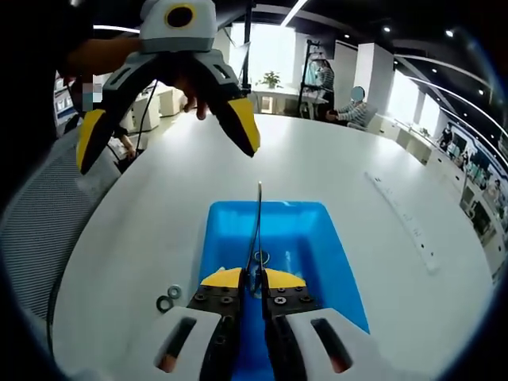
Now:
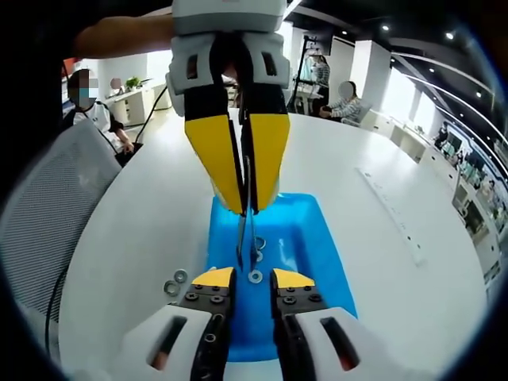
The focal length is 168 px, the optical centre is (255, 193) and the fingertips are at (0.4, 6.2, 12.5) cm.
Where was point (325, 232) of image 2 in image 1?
[336, 242]
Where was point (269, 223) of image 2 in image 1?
[274, 234]
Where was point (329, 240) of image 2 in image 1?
[340, 253]
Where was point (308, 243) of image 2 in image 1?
[317, 255]
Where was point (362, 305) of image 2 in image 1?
[374, 317]
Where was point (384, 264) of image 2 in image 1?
[397, 274]
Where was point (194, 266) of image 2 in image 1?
[190, 281]
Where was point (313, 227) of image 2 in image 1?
[323, 237]
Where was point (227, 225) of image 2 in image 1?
[227, 235]
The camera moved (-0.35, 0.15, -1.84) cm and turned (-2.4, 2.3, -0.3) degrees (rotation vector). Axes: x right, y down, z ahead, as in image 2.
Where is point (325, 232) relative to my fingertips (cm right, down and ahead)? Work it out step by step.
Match in image 1: (336, 242)
Lens distortion: too large to triangulate
Depth ≈ 16.3 cm
Right of the camera ≈ 7.5 cm
Down from the camera ≈ 4.0 cm
From the fingertips = (right, down, depth) − fingertips = (7.5, 4.0, 16.3) − (0.4, 6.2, 12.5) = (7.1, -2.2, 3.8) cm
Between the fingers? no
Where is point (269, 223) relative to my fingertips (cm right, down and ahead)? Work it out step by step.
Match in image 1: (274, 234)
Lens distortion: small
Without the rotation = (274, 234) rotated by (2.4, -2.3, 0.3) degrees = (267, 227)
Parallax in y = 227 − 223 = 4 px, too small to triangulate
Depth ≈ 21.8 cm
Right of the camera = (x − centre x) × depth / focal length = (269 − 255) × 21.8 / 168 = 1.8 cm
Down from the camera = (y − centre y) × depth / focal length = (223 − 193) × 21.8 / 168 = 3.9 cm
From the fingertips = (right, down, depth) − fingertips = (1.8, 3.9, 21.8) − (0.4, 6.2, 12.5) = (1.4, -2.3, 9.3) cm
Between the fingers? no
